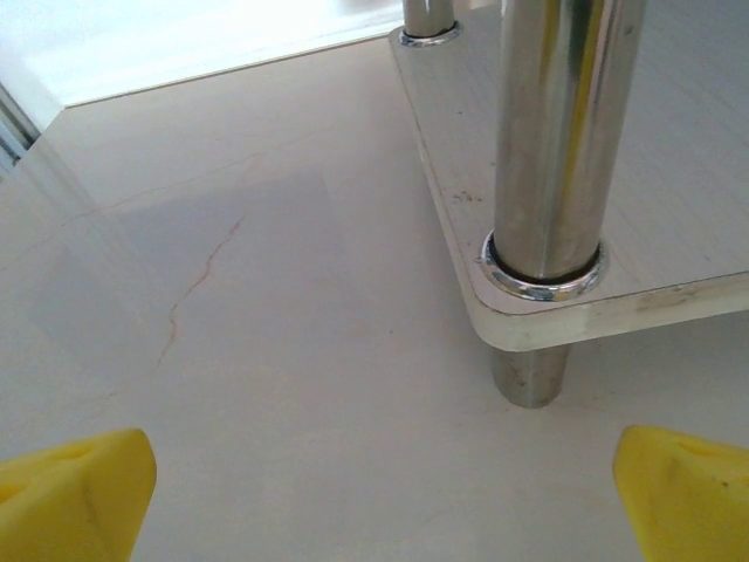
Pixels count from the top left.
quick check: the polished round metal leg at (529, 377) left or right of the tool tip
Right
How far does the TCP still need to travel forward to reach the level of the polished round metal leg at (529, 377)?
5.1 cm
